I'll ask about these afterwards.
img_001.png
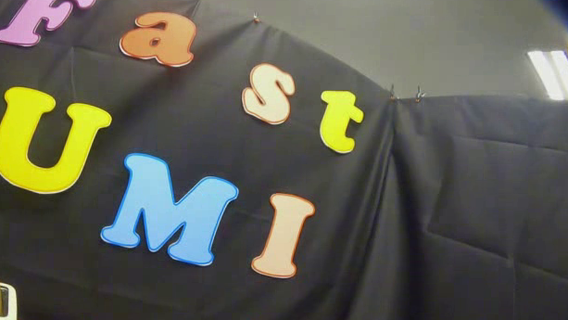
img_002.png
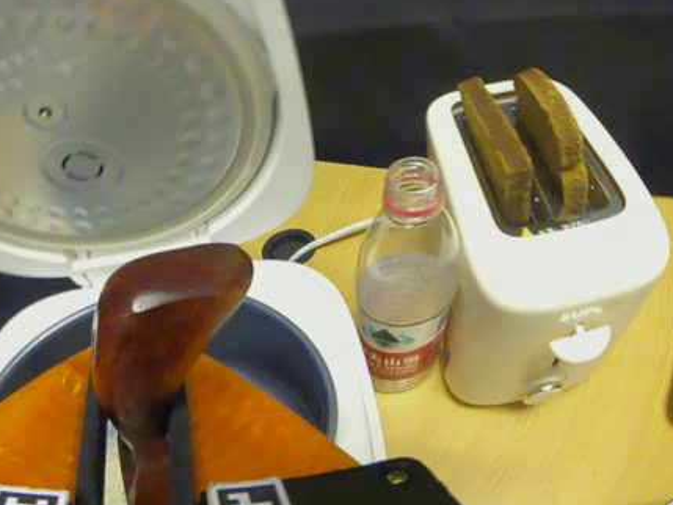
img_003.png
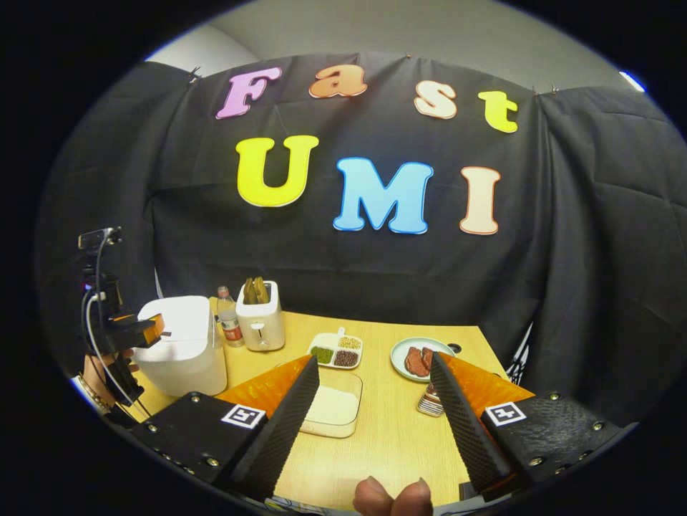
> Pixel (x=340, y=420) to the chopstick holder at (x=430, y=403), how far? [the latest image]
approximately 19.8 cm
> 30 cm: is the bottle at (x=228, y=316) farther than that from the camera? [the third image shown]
yes
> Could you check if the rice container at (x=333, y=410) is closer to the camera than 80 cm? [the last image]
yes
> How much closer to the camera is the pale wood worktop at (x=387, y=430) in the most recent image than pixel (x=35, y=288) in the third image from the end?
18.0 cm
